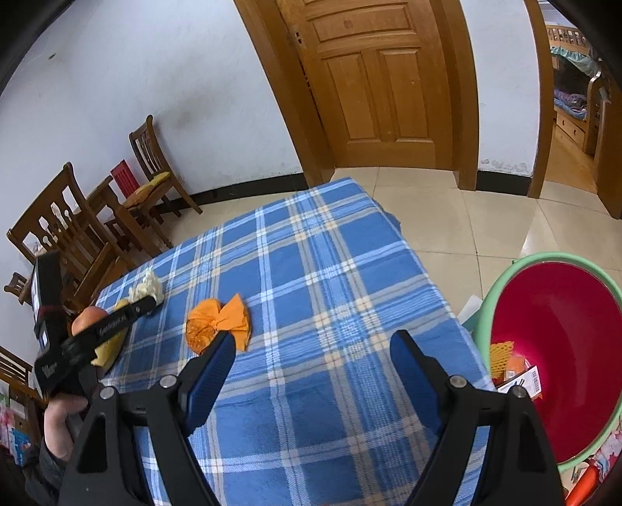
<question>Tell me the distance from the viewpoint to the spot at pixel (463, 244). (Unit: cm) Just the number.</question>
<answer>84.4</answer>
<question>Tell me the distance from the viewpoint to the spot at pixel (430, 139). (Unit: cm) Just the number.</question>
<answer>108.3</answer>
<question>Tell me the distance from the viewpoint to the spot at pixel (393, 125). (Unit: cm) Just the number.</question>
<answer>111.7</answer>
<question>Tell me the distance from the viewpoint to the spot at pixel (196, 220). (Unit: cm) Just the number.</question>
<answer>168.7</answer>
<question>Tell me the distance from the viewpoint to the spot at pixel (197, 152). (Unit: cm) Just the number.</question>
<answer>139.5</answer>
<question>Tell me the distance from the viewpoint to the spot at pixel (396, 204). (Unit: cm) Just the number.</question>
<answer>110.2</answer>
